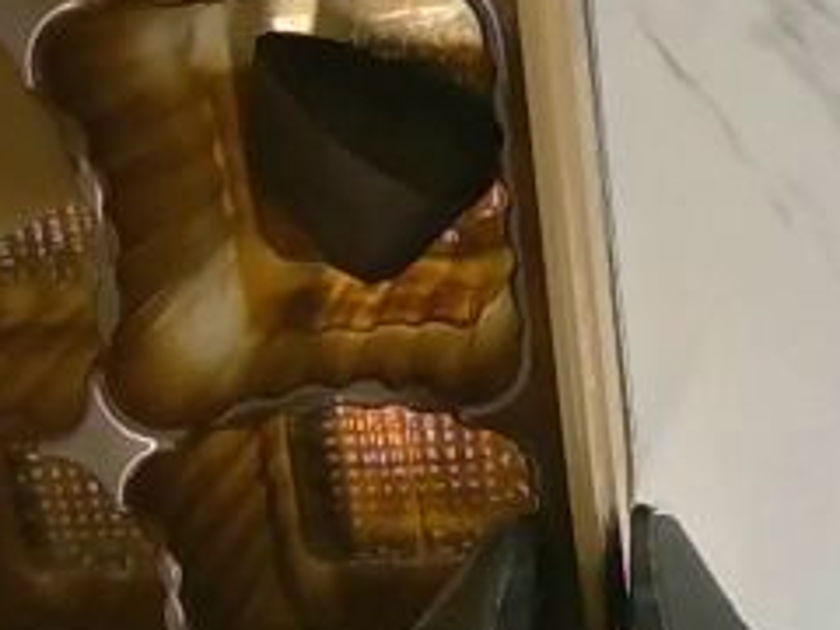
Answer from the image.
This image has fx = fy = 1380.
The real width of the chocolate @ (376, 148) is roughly 0.029 meters.
